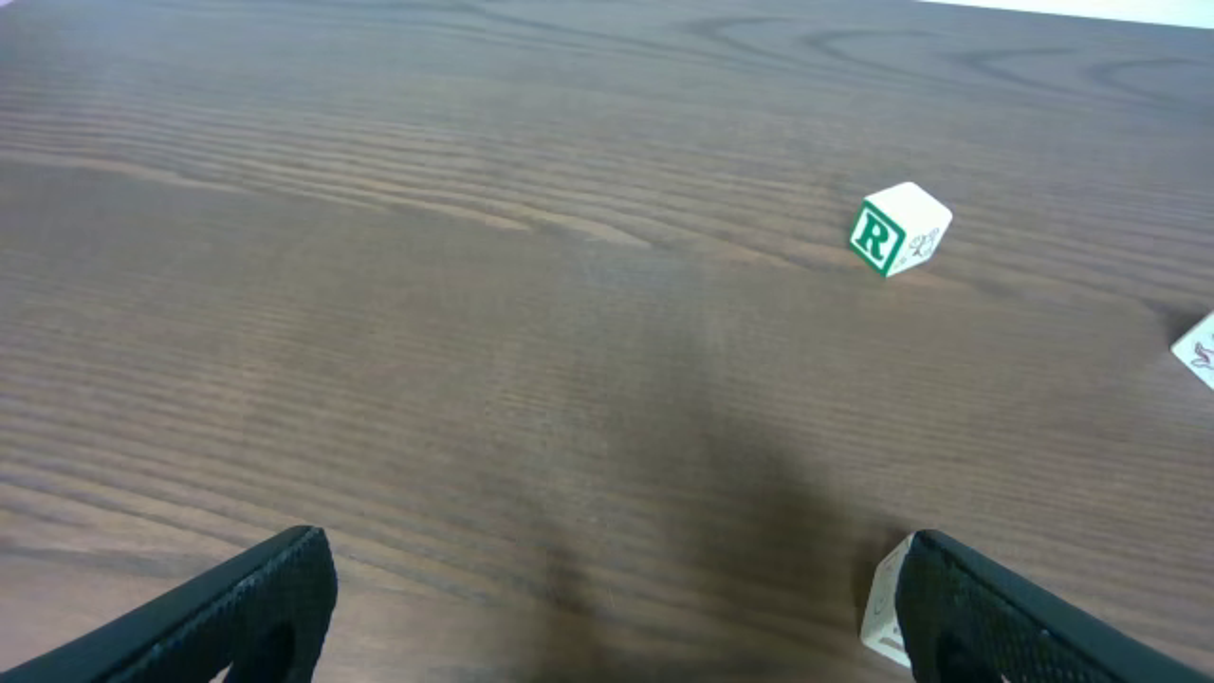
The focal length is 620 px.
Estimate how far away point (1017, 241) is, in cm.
32.3
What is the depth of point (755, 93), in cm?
40.9
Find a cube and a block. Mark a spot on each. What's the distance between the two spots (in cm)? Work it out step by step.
Cube: pixel (903, 219), depth ~ 28.4 cm
Block: pixel (1186, 348), depth ~ 26.9 cm
Offset in the image plane ~ 13.3 cm
Depth offset = 28.4 - 26.9 = 1.5 cm
Distance = sqrt(offset in the image plane**2 + depth offset**2) = sqrt(13.3**2 + 1.5**2) = 13.4 cm
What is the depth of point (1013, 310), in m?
0.291
